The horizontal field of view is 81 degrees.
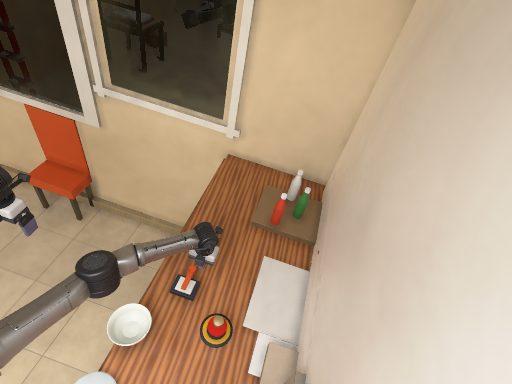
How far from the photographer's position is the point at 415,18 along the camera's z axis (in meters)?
0.917

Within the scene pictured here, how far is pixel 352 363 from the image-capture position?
0.558 metres

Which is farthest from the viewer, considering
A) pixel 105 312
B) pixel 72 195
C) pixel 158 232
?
pixel 158 232

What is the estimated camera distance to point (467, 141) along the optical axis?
0.425m

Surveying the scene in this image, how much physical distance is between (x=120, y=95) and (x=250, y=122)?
713 millimetres

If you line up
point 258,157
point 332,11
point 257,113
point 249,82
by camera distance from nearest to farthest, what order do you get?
1. point 332,11
2. point 249,82
3. point 257,113
4. point 258,157

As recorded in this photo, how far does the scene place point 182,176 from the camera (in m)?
1.918

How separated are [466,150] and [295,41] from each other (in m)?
0.967

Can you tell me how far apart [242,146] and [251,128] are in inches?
5.13

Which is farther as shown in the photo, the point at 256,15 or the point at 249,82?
the point at 249,82

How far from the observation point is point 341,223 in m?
0.990

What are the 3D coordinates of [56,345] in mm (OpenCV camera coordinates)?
(-1114, 857, 1687)

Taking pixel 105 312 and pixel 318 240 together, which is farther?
pixel 105 312

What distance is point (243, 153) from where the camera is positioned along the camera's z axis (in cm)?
166.0

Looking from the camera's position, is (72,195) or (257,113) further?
(72,195)

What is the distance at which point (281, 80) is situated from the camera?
1330 mm

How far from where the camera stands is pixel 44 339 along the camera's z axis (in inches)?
66.80

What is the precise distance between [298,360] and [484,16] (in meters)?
0.973

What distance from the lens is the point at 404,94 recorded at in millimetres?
779

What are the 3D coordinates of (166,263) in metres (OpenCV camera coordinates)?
(-0.346, 0.276, 1.168)

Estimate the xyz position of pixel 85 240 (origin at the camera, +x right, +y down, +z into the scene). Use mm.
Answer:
(-1216, 346, 2156)

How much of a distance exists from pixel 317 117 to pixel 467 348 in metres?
1.208

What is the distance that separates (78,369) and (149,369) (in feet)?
3.409
